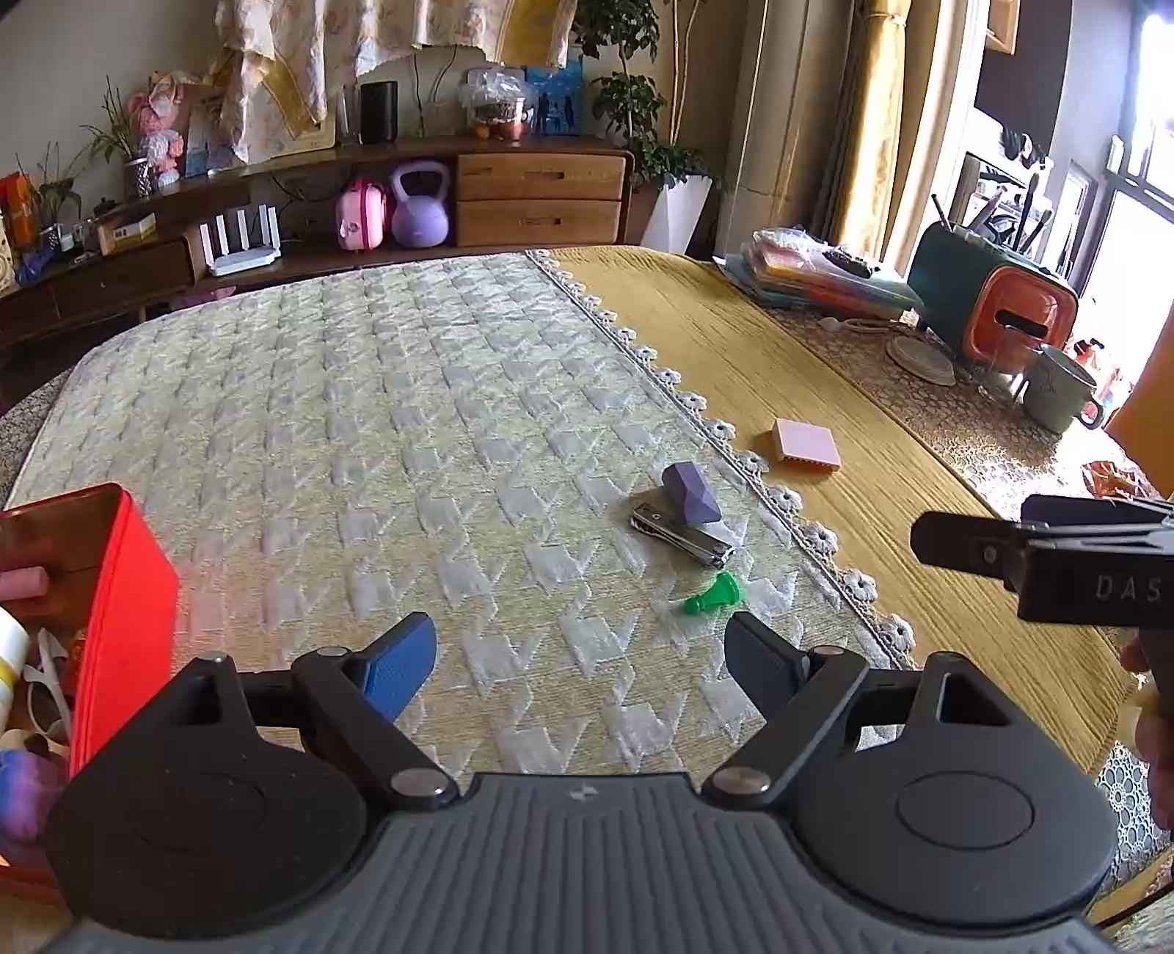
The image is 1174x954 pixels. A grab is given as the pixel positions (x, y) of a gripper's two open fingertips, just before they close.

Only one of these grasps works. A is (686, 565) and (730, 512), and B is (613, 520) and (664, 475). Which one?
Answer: A

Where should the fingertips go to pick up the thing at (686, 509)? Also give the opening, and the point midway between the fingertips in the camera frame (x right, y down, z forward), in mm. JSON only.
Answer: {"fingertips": [[639, 471], [759, 570]], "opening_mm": 89, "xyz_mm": [60, 15, 285]}

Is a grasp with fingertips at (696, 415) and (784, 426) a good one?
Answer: No

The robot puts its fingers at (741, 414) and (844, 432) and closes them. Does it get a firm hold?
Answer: No

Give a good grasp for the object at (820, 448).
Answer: [[759, 443], [845, 459]]

